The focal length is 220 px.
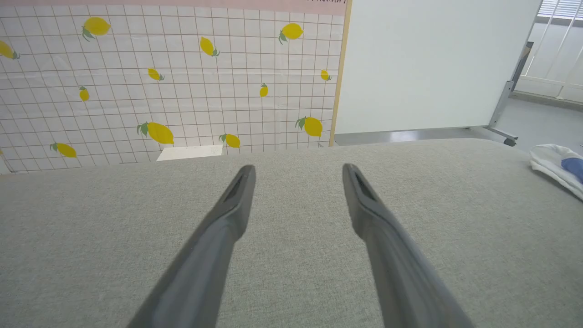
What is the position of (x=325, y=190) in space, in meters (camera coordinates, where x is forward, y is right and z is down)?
(0.303, 0.048, 0.047)

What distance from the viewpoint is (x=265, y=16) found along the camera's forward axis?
0.719 meters

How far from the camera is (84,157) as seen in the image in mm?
822

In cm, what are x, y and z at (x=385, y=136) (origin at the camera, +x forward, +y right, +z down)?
(128.7, 54.8, -11.4)

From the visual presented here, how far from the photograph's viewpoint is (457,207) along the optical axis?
28.3 cm

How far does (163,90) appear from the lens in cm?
76.2

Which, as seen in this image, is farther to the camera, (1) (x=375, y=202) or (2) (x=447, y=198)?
(2) (x=447, y=198)

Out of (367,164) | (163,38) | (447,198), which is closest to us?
(447,198)

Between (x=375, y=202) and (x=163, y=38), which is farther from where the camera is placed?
(x=163, y=38)

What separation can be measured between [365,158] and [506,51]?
145.2cm

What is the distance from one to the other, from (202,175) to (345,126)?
3.201 feet

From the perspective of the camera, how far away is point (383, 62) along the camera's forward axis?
3.478ft

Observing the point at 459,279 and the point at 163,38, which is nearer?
the point at 459,279

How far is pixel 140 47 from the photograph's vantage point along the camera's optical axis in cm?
68.6

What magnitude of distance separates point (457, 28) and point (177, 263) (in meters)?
1.461

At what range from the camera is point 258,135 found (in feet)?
3.019

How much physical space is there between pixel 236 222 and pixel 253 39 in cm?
79.0

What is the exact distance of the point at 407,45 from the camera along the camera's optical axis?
3.429 feet

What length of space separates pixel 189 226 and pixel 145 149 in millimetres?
769

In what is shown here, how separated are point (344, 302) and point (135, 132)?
91.3cm

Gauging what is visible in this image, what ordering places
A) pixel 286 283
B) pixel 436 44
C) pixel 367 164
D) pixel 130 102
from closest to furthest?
pixel 286 283 < pixel 367 164 < pixel 130 102 < pixel 436 44

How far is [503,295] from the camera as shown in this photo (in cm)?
18.6

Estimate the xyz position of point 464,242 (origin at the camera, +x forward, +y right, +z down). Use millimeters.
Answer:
(234, 188, 94)
